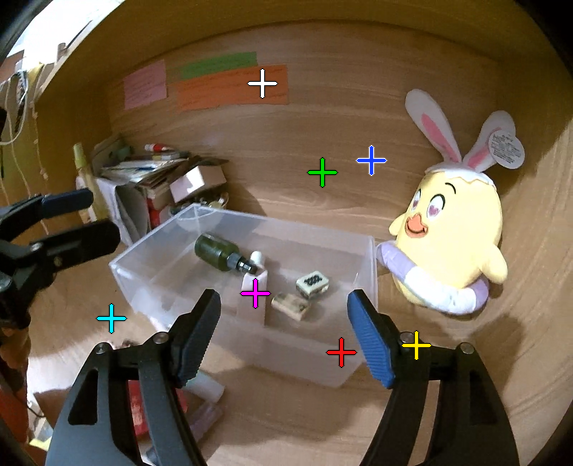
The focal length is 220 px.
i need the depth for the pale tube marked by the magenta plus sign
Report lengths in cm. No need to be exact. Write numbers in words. twenty-five centimetres
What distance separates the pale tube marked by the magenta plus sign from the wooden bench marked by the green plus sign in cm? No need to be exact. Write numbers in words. twenty-one centimetres
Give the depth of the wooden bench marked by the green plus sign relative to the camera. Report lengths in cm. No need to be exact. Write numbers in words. thirty-three centimetres
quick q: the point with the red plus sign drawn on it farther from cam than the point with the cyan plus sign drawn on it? no
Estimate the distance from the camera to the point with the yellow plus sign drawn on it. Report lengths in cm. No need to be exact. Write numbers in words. six centimetres
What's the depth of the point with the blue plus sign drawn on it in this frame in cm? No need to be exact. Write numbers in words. twenty-nine centimetres
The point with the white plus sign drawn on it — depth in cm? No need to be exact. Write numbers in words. twenty-seven centimetres
